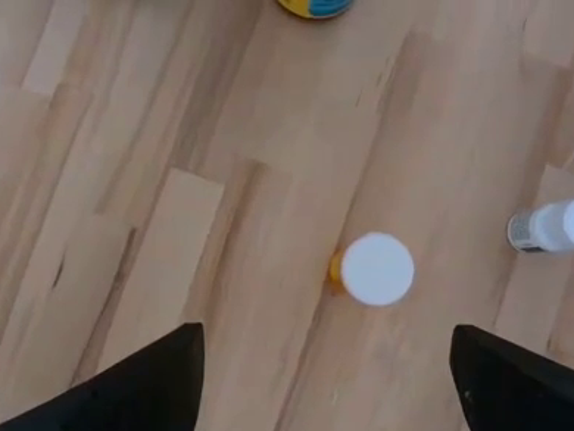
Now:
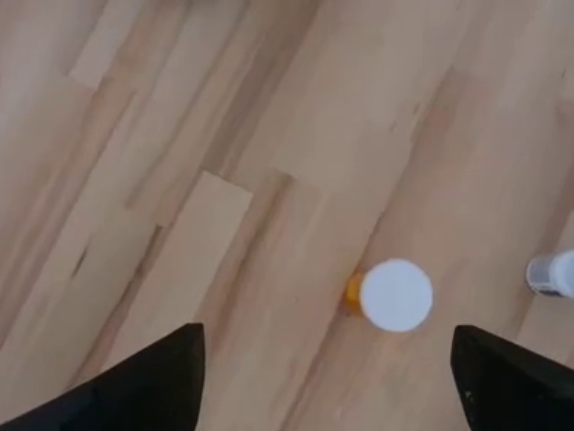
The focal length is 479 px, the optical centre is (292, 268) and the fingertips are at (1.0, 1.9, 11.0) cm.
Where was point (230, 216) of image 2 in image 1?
[204, 211]
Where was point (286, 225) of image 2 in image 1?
[261, 213]
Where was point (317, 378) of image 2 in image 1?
[309, 363]
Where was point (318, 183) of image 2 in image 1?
[289, 166]
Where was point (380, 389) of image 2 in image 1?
[372, 366]
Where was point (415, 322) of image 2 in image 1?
[401, 293]
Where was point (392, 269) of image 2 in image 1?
[371, 244]
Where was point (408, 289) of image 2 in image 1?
[389, 261]
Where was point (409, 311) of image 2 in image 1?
[392, 283]
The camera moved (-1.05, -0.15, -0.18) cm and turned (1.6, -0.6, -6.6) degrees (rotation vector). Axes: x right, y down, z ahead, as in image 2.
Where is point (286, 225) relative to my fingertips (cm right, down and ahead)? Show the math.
Same point in image 1: (261, 213)
Lens distortion: small
With the camera's turn undone = (261, 213) rotated by (-1.6, 0.6, 6.6) degrees = (272, 224)
Shift in x = 272 - 286 = -14 px
Pixels from centre = 272 - 292 = -20 px
Depth = (focal length · move right - pixels from centre · move ahead) / shift = (479 · (-1.05) - (-20) · (-0.18)) / (-14) = (-502.95 - 3.6) / (-14) = -506.55 / (-14) = 36.2 cm
Right of the camera = (x - centre x) · depth / focal length = (286 - 292) · 36.2 / 479 = -0.5 cm
Down from the camera = (y - centre y) · depth / focal length = (225 - 268) · 36.2 / 479 = -3.2 cm
From the fingertips = (right, down, depth) - fingertips = (-0.5, -3.2, 36.2) - (1.0, 1.9, 11.0) = (-1.5, -5.1, 25.2) cm
If I closed now, would that point be between the fingertips? no
